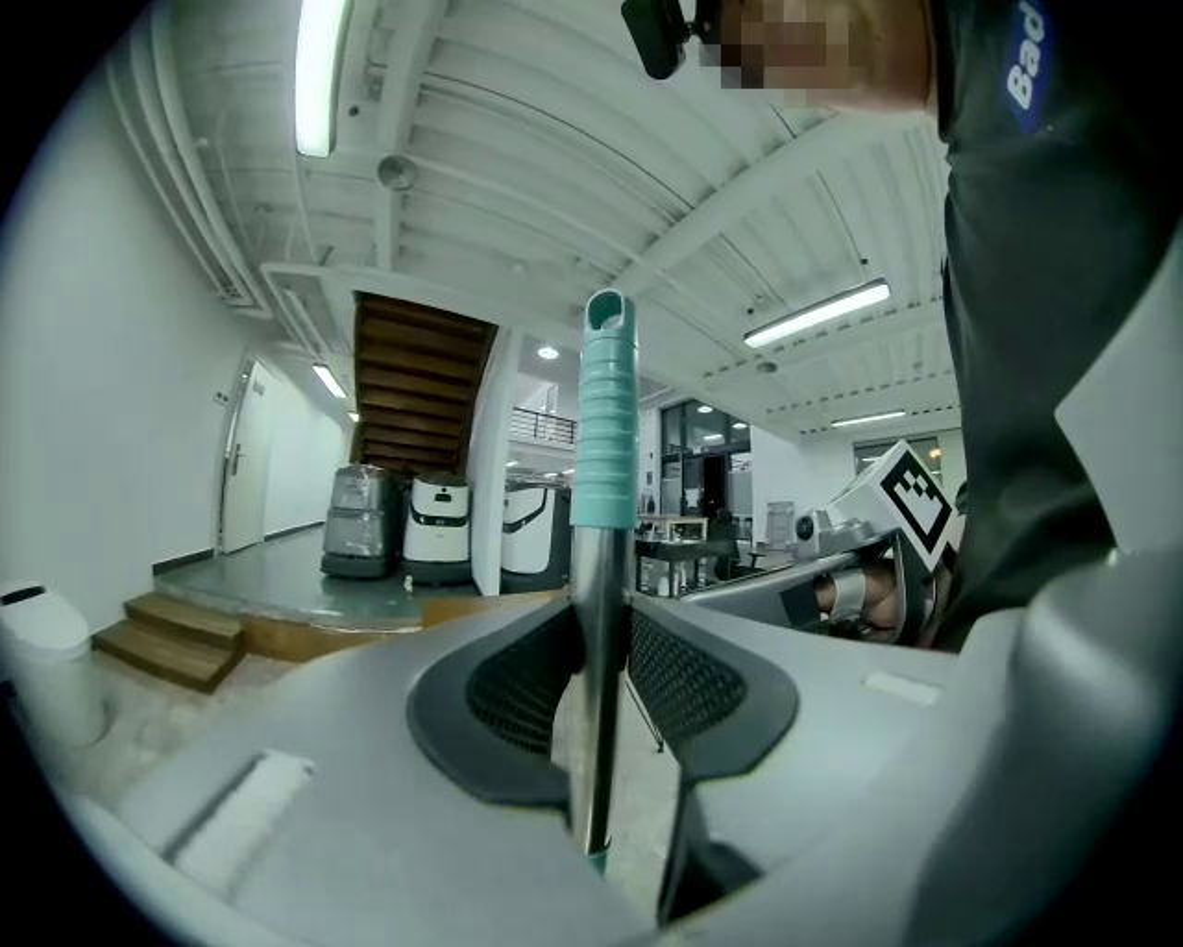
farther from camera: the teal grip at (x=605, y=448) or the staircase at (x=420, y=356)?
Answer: The staircase.
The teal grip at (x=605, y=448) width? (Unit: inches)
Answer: 0.8 inches.
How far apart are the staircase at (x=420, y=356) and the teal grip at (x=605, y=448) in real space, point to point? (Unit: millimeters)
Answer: 2970 millimeters.
